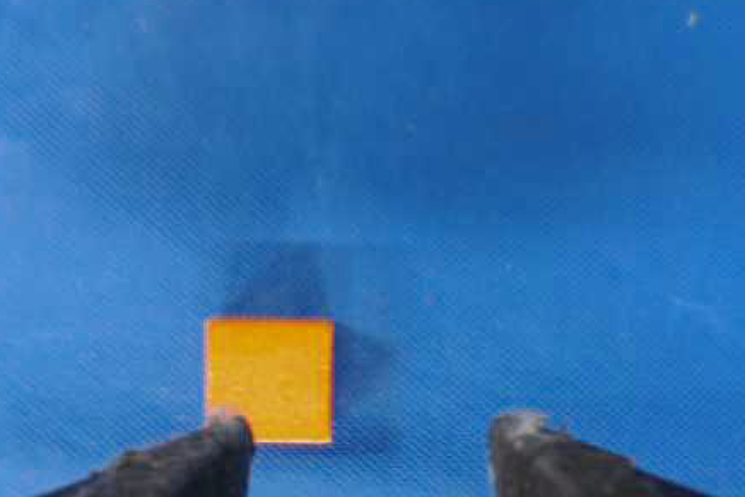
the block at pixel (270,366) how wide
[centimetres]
About 2.5 cm across.
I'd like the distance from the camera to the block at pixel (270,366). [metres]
Approximately 0.219 m.
